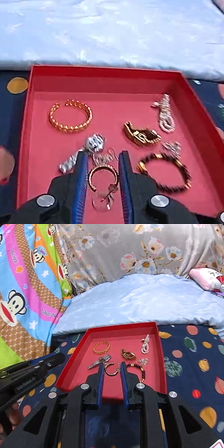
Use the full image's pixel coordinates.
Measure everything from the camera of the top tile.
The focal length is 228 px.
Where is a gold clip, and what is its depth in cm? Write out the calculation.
Position in the image: (141, 133)
Edges: (123, 130), (158, 142)
Size in the image = √((158 - 123)² + (142 - 130)²) = 37 px
True size ≈ 5.1 cm
Depth = focal length · true size / size in the image = 228 · 5.1 / 37 = 31.4 cm
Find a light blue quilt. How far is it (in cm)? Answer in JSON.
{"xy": [84, 24], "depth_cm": 47.1}
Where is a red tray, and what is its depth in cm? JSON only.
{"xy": [207, 124], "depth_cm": 29.3}
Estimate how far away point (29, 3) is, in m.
0.52
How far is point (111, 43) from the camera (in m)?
0.43
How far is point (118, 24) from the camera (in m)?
0.50
